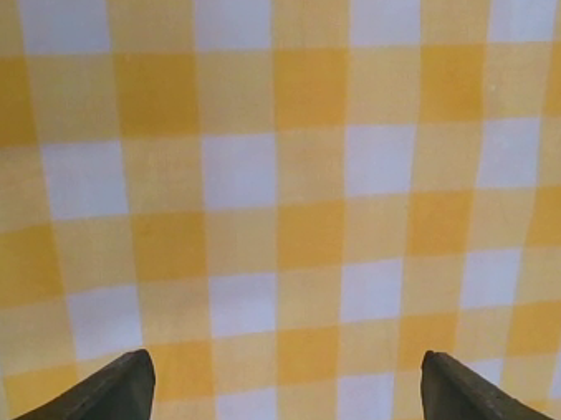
(1) The spot at pixel <528, 293> — depth? Report lengths in inches.
Solution: 10.3 in
(2) Order the spot at pixel <108, 343> and the spot at pixel <68, 35> by distance to the camera: which is closest?
Solution: the spot at pixel <68, 35>
(3) I'd like the distance from the camera to the spot at pixel <227, 9>. Report lengths in inches.
Solution: 8.1 in
(4) Camera distance of the spot at pixel <144, 4>? Report lengths in inches.
Solution: 7.9 in
(5) What's the depth of the spot at pixel <25, 348> in this frame? Report lengths in inches.
Solution: 8.8 in
(6) Let me know the depth of the spot at pixel <28, 147>. Report lengths in inches.
Solution: 8.1 in
